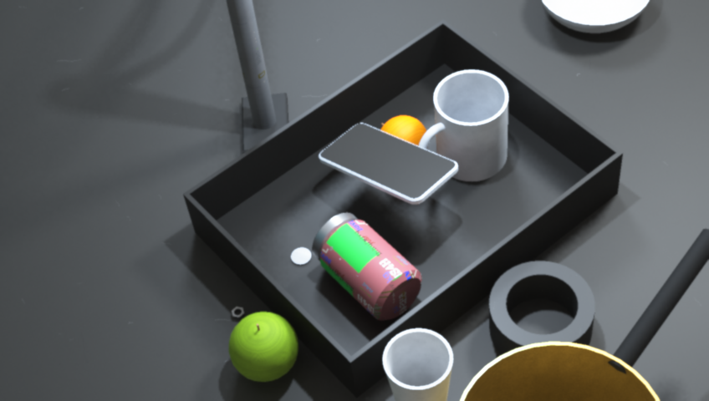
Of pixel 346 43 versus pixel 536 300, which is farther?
pixel 346 43

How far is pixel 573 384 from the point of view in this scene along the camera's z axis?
1282 mm

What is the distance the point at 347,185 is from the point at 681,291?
0.444m

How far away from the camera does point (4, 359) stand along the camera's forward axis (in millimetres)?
1410

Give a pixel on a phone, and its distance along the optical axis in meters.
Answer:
(389, 163), 1.433 meters

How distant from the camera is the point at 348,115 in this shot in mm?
1553

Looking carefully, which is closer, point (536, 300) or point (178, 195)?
point (536, 300)

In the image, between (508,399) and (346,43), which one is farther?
(346,43)

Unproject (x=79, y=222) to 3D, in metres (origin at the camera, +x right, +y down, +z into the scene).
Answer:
(-0.331, 0.027, 1.521)

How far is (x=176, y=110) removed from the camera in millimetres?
1620

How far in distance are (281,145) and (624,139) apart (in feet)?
1.362

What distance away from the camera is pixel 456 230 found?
1.462 meters

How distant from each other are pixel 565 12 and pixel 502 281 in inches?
18.29

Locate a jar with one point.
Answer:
(366, 266)

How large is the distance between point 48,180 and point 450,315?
542 millimetres

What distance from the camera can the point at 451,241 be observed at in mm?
1454

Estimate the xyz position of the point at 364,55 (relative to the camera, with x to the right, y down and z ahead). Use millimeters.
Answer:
(14, -190, 1651)

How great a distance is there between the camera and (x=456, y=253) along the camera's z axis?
1443 millimetres

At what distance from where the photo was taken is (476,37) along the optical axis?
1655 millimetres
